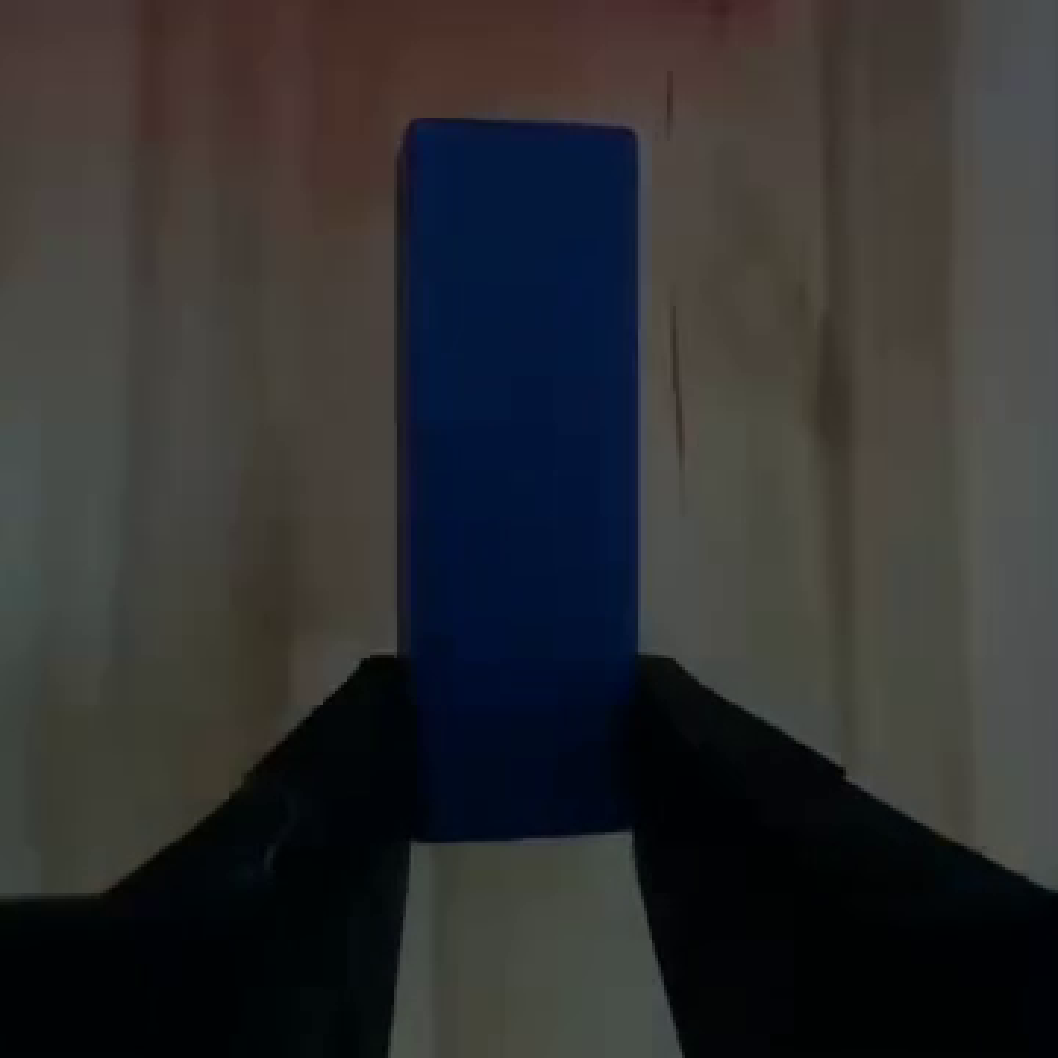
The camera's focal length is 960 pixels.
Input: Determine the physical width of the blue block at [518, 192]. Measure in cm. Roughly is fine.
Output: 2
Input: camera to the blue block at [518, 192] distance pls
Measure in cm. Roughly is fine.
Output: 9
